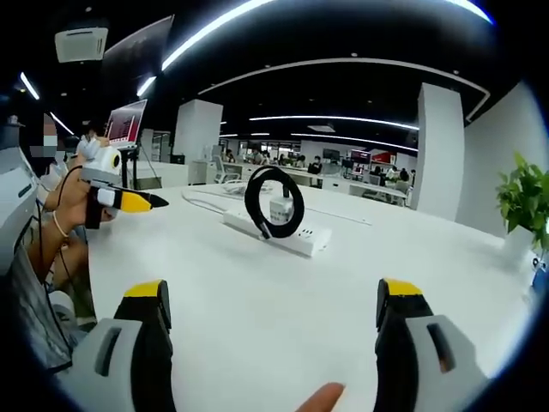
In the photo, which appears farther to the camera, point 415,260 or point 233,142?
point 233,142

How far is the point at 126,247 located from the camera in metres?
0.205

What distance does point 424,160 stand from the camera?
1868 millimetres

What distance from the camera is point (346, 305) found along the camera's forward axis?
16.6cm

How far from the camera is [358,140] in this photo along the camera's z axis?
4.884 metres

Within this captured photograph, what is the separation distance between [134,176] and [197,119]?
3.297 meters

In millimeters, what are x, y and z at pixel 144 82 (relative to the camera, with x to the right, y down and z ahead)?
(-3034, -2866, 2677)

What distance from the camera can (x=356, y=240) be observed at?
13.76 inches

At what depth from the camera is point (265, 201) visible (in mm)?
631

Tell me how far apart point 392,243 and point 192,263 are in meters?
0.402

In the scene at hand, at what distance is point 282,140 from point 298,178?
97.06 inches

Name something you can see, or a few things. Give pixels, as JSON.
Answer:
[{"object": "monitor", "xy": [127, 123]}]

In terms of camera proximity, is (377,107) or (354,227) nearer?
(354,227)

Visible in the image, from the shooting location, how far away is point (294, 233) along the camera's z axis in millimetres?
292

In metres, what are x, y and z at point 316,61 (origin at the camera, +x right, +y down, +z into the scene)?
(0.728, -2.457, 2.314)

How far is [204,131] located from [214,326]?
486.7 cm

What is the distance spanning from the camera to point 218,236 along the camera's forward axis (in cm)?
30.7
